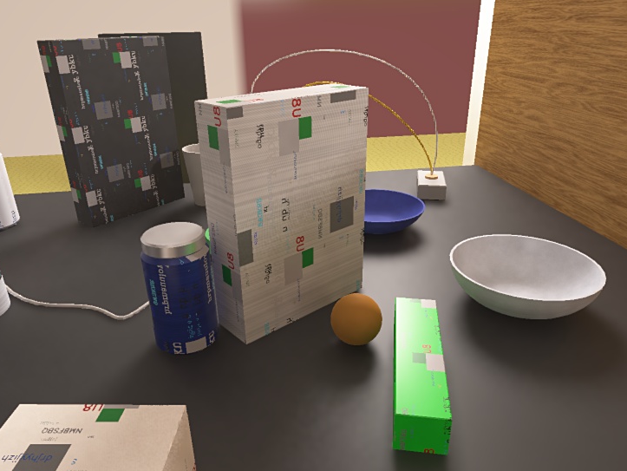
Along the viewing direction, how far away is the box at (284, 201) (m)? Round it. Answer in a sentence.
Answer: The camera is separated from the box at (284, 201) by 0.52 m.
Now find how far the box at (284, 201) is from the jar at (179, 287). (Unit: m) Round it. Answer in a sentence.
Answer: Between the jar at (179, 287) and the box at (284, 201), the distance is 0.14 m.
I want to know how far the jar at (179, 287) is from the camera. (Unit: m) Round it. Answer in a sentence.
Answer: The range from the camera to the jar at (179, 287) is 0.49 m.
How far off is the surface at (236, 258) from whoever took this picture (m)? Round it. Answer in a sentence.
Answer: As far as I can tell, the surface at (236, 258) is 0.51 m from the camera.
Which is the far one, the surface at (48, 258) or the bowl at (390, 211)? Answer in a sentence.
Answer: Between the surface at (48, 258) and the bowl at (390, 211), the object deeper in the scene is the bowl at (390, 211).
